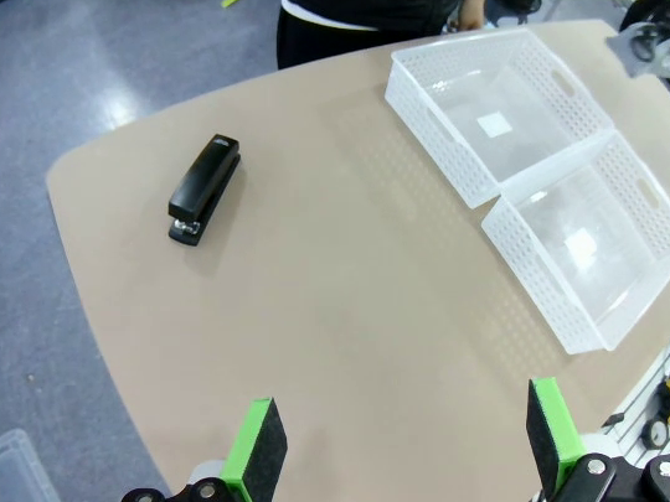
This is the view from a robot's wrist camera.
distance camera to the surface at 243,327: 42.2 centimetres.
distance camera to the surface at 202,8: 191.0 centimetres.
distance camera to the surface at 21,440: 103.7 centimetres.
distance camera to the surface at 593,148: 55.7 centimetres.
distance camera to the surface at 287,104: 54.5 centimetres.
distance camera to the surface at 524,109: 63.4 centimetres.
